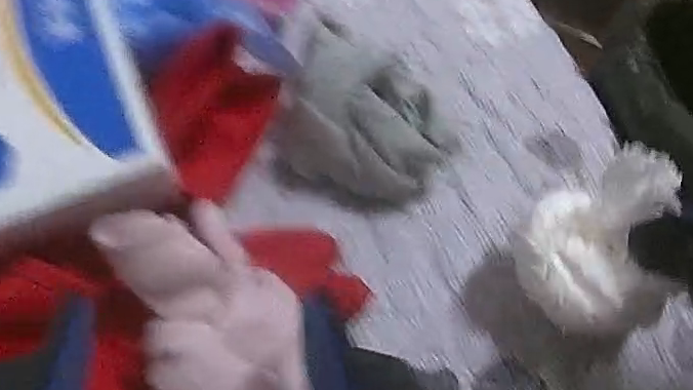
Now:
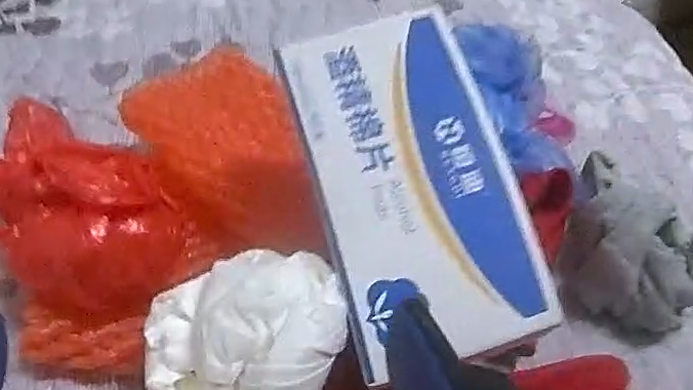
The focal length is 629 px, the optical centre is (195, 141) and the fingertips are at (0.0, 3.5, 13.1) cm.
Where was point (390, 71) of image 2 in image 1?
out of view
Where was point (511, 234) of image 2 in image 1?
[103, 78]
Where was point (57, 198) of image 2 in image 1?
out of view
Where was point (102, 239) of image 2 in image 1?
out of view
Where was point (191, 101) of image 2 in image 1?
out of view
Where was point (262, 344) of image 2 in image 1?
out of view
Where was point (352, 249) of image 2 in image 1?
out of view
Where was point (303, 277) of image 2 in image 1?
out of view
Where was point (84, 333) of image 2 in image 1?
out of view
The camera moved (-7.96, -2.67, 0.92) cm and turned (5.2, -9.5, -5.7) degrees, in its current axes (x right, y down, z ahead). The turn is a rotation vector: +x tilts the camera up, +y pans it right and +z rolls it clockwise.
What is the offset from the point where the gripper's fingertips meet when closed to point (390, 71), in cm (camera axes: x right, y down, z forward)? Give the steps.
Same point in image 1: out of view, so can't triangulate
Depth ≈ 17.7 cm
Right of the camera ≈ 5.7 cm
Down from the camera ≈ -2.1 cm
From the fingertips = (right, down, depth) − fingertips = (5.7, -2.1, 17.7) − (0.0, 3.5, 13.1) = (5.7, -5.6, 4.6) cm
Is that point where the fingertips would close? no
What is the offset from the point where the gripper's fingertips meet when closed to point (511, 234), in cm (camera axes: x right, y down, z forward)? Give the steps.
Same point in image 1: (103, 78)
Lens distortion: too large to triangulate
Depth ≈ 15.0 cm
Right of the camera ≈ 8.3 cm
Down from the camera ≈ 2.4 cm
From the fingertips = (right, down, depth) − fingertips = (8.3, 2.4, 15.0) − (0.0, 3.5, 13.1) = (8.3, -1.1, 1.9) cm
Is that point where the fingertips would close? no
